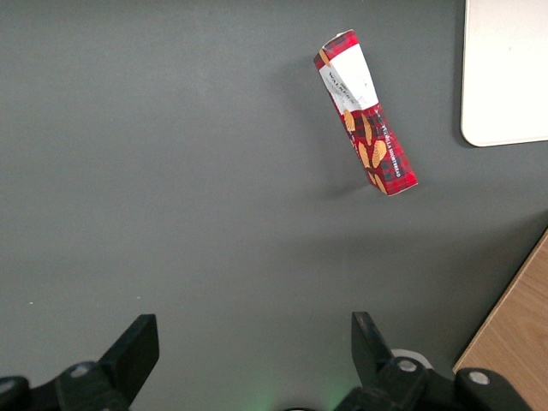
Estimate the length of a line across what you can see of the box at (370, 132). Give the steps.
Real size ≈ 20.8 cm
Edge pixels: (331, 39), (396, 193)
Size in pixels = √((396 - 331)² + (193 - 39)²) = 167 px
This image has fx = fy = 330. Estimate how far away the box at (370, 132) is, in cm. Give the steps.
Distance = focal length × real size / size in pixels = 330 × 20.8 / 167 = 41.1 cm
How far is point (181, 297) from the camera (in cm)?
61.2
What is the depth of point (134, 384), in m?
0.126
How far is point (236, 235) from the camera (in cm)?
57.2
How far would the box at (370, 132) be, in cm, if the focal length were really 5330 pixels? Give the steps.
Distance = focal length × real size / size in pixels = 5330 × 20.8 / 167 = 663.9 cm
